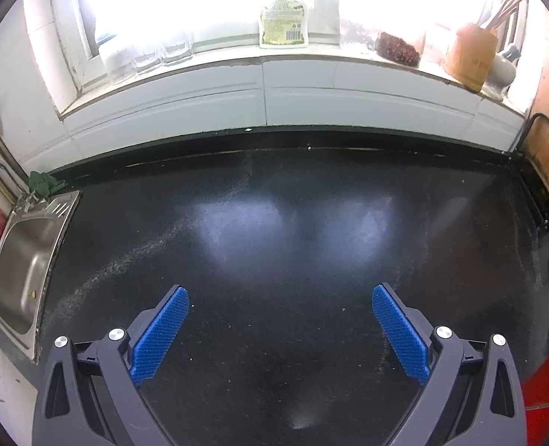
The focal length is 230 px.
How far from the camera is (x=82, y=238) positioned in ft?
1.03

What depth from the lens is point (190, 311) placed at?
0.821 feet

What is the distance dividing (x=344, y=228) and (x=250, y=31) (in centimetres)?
36.7

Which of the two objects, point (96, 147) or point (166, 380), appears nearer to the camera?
point (166, 380)

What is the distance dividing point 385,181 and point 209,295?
32.3 cm

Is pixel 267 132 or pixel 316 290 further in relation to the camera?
pixel 267 132

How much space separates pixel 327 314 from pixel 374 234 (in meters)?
0.13

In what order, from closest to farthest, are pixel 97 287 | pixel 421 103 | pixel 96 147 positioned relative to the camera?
1. pixel 97 287
2. pixel 421 103
3. pixel 96 147

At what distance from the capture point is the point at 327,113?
357 mm

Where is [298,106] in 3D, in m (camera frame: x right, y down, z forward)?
(0.039, -0.196, 0.345)

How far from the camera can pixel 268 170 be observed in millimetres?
373

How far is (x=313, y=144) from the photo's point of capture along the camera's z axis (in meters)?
0.40

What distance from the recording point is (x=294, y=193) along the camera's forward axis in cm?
34.2

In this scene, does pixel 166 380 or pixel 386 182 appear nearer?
pixel 166 380

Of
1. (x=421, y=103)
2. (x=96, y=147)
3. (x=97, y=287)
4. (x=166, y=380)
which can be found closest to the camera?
(x=166, y=380)

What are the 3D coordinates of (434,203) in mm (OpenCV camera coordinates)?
(273, -34, 321)

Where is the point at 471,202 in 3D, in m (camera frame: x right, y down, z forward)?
(0.383, -0.039, 0.318)

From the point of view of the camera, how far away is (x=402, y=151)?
39.3 cm

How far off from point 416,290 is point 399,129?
0.30 meters

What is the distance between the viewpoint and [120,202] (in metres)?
0.36

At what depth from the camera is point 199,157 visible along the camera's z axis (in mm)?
404

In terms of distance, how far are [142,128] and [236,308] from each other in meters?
0.37

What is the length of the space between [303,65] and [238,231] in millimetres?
267
